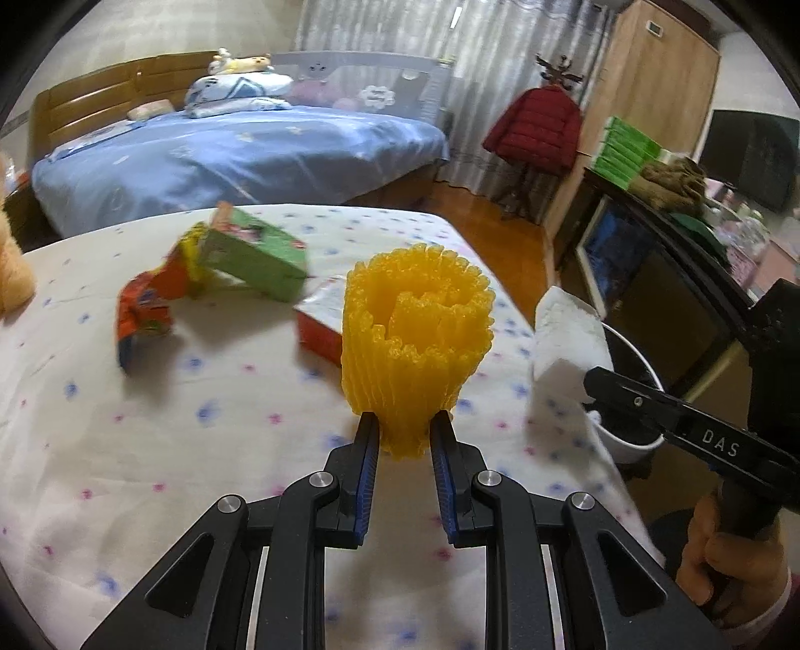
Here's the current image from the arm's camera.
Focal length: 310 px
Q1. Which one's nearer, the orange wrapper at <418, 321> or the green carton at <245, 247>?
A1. The orange wrapper is closer to the camera.

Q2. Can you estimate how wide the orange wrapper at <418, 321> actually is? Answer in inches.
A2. Approximately 1.9 inches.

